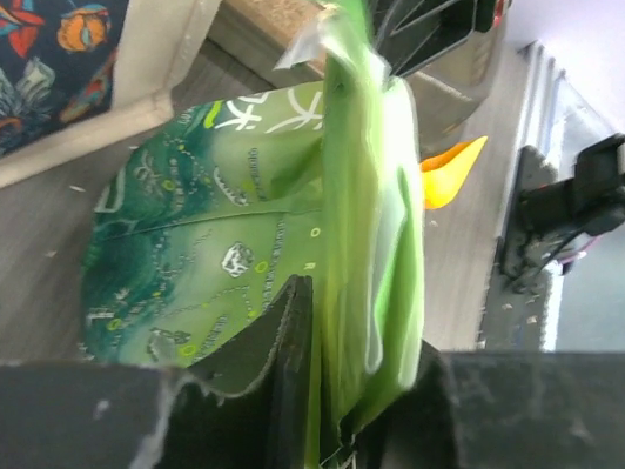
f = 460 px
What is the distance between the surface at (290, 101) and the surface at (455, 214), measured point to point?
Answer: 335mm
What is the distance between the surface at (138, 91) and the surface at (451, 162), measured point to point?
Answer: 278mm
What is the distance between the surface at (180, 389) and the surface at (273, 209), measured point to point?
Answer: 159mm
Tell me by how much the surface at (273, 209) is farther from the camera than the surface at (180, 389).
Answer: 157mm
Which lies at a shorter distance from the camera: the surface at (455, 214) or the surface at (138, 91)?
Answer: the surface at (138, 91)
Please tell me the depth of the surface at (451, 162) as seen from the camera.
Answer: 431mm
